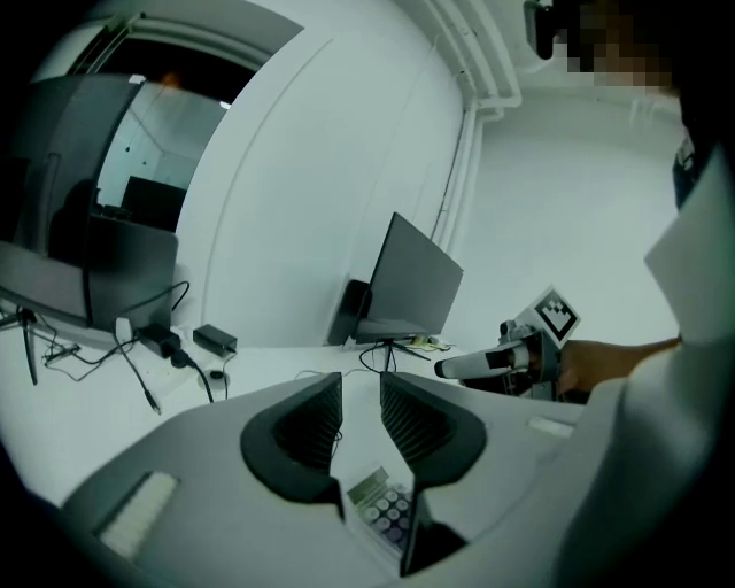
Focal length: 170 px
### What's the camera's distance to the surface at (473, 237)?
108.6 cm

### If I'm looking through this camera, how far away is the surface at (467, 301)?
108.2 cm

### When you look at this picture and think about how far things are from the camera, which would you say is nearer, the surface at (518, 239) or the surface at (326, 440)?
the surface at (326, 440)

### Estimate depth: the surface at (301, 273).
53.7 cm

### Please tell me the depth of the surface at (512, 335) as seen from the camera.
19.9 cm

### Would the surface at (476, 330) be more than 200 cm from the camera in this shot? Yes or no?
no

### What's the distance between the surface at (512, 335) and the surface at (476, 330)?
100.8 cm

